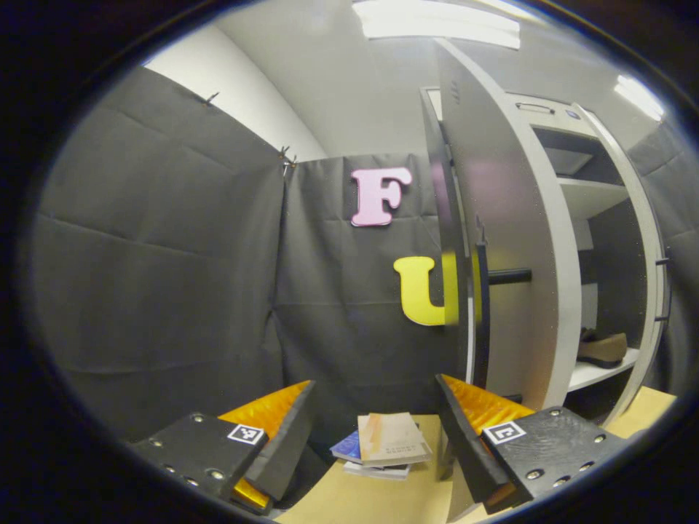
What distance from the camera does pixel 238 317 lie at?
77.2cm

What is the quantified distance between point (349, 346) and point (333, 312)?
0.589 feet

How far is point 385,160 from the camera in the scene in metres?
1.121

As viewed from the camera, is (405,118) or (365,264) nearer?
(365,264)

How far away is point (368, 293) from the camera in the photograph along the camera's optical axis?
0.970 metres

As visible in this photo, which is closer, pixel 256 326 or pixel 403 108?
pixel 256 326

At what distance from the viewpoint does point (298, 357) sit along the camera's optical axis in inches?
36.28

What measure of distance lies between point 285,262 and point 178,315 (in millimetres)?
551

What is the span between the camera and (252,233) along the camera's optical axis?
90.1cm

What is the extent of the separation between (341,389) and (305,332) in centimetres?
34.0

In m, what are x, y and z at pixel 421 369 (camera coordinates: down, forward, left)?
(0.532, 0.877, -0.306)

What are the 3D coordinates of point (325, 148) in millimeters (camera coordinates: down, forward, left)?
(-1668, 2674, 345)

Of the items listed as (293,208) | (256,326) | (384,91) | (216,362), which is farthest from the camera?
(384,91)

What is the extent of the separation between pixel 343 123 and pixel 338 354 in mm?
2577

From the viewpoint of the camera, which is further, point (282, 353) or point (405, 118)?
point (405, 118)

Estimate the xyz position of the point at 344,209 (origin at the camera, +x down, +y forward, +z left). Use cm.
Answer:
(-27.6, 106.2, 2.5)

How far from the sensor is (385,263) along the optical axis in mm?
993

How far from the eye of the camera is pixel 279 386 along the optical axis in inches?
32.91

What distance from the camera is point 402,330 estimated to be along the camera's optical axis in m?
0.921

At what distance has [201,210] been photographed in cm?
67.0

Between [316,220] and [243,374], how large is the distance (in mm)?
808

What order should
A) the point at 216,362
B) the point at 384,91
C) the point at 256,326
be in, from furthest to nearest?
the point at 384,91, the point at 256,326, the point at 216,362

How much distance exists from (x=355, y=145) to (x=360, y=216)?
2.111m
